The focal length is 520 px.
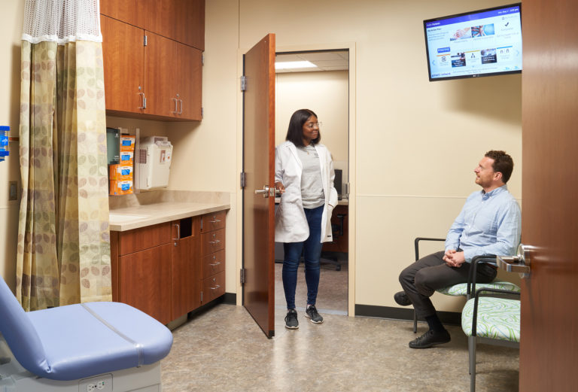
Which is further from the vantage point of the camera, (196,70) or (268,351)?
(196,70)

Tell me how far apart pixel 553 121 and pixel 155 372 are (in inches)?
49.0

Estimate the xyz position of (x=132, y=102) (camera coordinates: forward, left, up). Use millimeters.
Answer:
(3471, 1042, 620)

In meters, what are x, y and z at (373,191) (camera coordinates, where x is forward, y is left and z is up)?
(3.97, -0.64, 0.03)

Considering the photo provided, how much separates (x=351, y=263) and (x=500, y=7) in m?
2.04

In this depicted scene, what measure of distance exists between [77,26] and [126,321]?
1.77m

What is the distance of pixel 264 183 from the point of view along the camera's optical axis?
142 inches

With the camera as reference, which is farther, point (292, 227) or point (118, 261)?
point (292, 227)

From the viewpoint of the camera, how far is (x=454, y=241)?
339 cm

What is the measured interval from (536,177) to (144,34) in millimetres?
3002

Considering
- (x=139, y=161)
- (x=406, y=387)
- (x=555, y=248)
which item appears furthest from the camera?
(x=139, y=161)

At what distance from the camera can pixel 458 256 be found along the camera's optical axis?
126 inches

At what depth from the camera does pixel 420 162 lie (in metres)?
3.86

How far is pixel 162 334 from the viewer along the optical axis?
1.56 metres

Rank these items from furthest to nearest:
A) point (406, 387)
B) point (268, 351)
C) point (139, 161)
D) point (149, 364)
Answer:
point (139, 161) > point (268, 351) > point (406, 387) > point (149, 364)

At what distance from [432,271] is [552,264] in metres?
2.22

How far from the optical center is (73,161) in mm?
2766

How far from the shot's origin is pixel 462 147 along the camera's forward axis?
12.4ft

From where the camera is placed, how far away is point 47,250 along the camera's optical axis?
2.82 metres

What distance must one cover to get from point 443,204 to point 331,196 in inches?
32.3

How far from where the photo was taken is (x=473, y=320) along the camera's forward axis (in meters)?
2.53

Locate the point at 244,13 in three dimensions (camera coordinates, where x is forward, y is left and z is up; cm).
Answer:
(424, 36, 148)

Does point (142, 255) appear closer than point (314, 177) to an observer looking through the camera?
Yes
